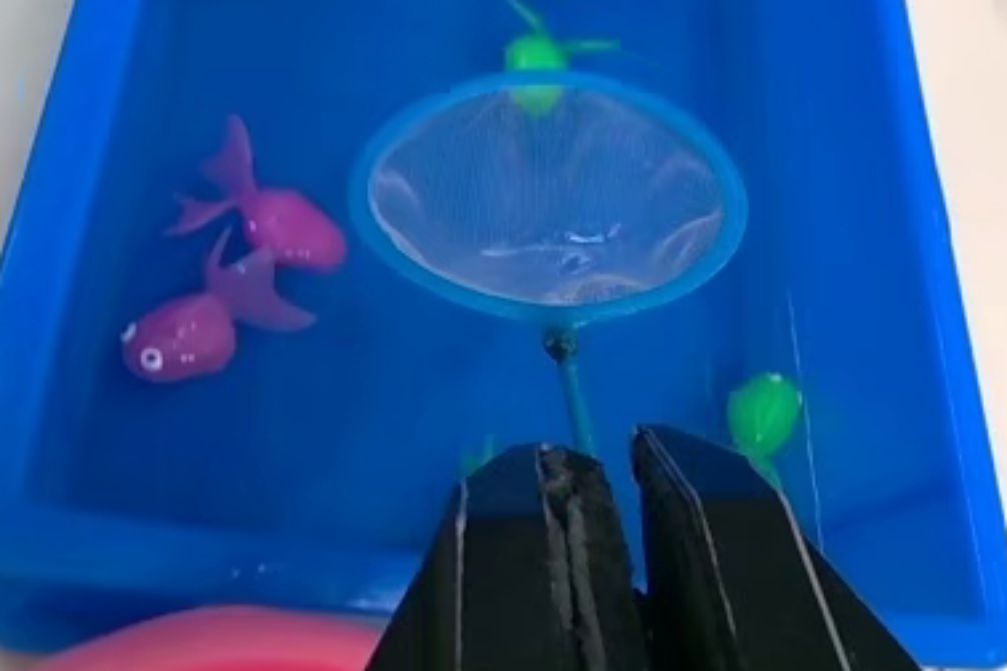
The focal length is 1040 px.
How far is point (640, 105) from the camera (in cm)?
19.9
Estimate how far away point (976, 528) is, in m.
0.21
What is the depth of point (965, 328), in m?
0.23
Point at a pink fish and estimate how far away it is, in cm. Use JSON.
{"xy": [182, 339], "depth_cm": 20.5}
